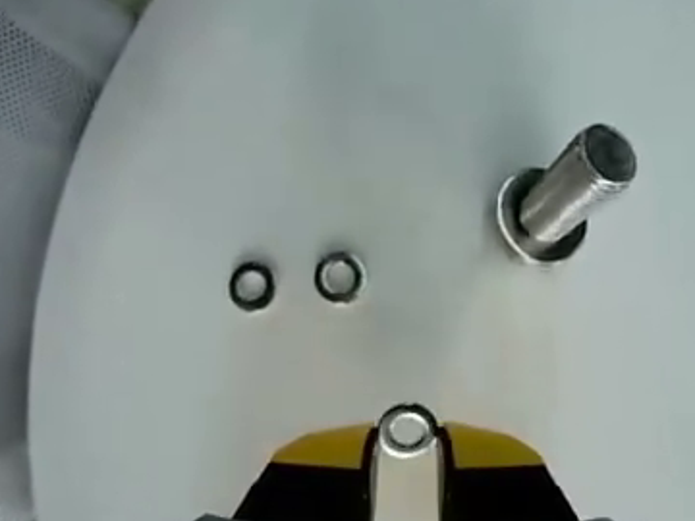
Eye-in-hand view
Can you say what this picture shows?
A gripper with yellow and black jaws holds a small metal ring over a pale surface, where two more rings and a metal bolt-like part can be seen.
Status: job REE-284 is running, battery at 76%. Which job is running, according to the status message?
REE-284
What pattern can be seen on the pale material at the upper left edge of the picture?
Small dark dots, like mesh
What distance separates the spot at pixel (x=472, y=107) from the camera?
0.165 meters
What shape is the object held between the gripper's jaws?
It is a round ring with an open centre.
